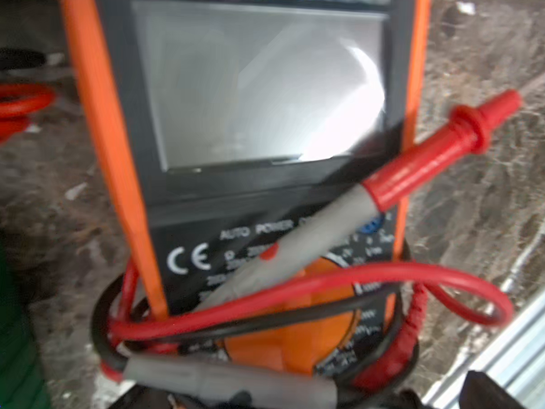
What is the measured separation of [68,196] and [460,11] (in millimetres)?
157

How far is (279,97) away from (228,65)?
0.038 ft

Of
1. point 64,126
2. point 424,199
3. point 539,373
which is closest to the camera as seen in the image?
point 64,126

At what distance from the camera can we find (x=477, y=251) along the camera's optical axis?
148mm

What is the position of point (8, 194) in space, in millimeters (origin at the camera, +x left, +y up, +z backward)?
(82, 3, -109)

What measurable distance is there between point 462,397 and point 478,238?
3.34 inches

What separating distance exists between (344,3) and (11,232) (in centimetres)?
12.1

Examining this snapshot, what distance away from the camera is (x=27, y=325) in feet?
0.393

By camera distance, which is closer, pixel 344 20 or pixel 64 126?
pixel 344 20

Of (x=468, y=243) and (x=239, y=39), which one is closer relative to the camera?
(x=239, y=39)

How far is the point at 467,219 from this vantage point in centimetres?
14.1

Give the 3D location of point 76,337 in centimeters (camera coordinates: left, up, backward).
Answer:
(7.3, -4.8, -12.6)

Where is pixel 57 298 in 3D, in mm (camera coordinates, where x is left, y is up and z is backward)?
(76, -32, -121)

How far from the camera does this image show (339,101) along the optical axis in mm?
69

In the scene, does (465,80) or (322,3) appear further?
(465,80)

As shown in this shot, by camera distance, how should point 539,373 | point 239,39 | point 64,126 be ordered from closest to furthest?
point 239,39 → point 64,126 → point 539,373

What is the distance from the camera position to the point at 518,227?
0.487 ft

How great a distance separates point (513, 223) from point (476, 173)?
0.042 meters

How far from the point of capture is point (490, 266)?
152 mm

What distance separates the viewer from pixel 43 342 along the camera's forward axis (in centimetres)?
12.5

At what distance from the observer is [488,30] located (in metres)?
0.117

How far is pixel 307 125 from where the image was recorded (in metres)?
0.069

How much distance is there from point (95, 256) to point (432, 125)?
14.1 centimetres
